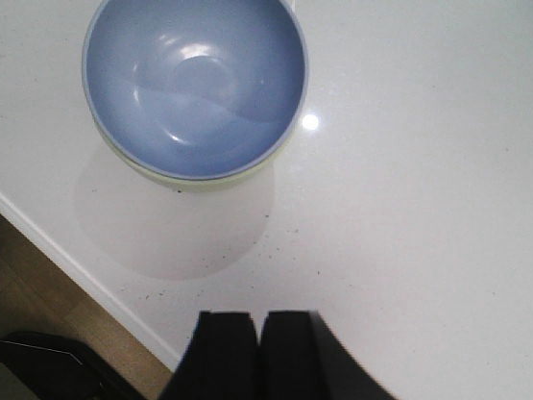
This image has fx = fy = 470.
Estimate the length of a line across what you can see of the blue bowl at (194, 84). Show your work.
Physical size ≈ 13.0 cm
Edge pixels: (84, 90), (303, 90)
Size in the image = 303 - 84 = 219 px
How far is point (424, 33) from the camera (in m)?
0.400
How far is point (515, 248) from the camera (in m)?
0.339
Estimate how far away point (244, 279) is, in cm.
31.9
